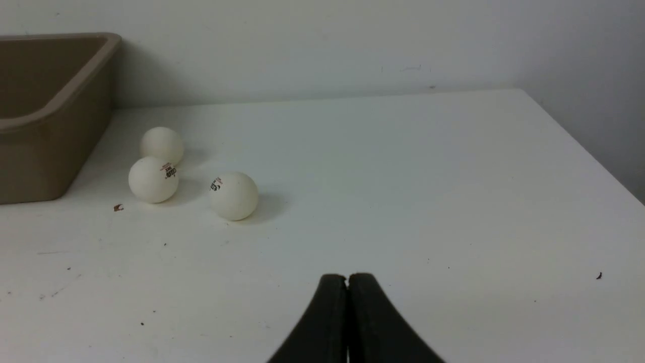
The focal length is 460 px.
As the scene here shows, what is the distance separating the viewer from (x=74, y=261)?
0.355 metres

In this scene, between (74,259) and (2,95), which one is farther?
(2,95)

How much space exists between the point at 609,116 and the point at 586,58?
10.7 centimetres

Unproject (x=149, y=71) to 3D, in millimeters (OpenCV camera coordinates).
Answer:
(-221, -143, 554)

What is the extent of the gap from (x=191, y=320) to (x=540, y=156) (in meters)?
0.369

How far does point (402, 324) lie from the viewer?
3.51 inches

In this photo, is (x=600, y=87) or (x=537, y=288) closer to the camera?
(x=537, y=288)

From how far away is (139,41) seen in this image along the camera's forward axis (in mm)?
532

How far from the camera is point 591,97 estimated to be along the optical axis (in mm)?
630

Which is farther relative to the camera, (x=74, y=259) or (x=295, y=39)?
(x=295, y=39)

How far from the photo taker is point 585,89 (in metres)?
0.621

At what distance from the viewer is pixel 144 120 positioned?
547mm

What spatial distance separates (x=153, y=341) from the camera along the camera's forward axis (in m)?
0.295

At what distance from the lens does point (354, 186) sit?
1.411 feet

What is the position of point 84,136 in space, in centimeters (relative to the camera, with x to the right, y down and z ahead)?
(-24.7, -5.3, 45.8)

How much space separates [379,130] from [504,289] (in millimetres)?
246

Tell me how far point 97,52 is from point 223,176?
0.213 metres

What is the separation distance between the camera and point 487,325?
300 mm

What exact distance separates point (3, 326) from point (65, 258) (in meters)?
0.067

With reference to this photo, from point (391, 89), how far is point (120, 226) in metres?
0.368

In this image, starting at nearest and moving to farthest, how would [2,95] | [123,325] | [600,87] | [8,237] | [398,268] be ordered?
1. [123,325]
2. [398,268]
3. [8,237]
4. [2,95]
5. [600,87]

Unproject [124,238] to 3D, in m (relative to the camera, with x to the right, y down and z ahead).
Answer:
(-0.170, 0.040, 0.375)

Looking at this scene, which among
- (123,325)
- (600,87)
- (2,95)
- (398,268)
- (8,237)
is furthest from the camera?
(600,87)
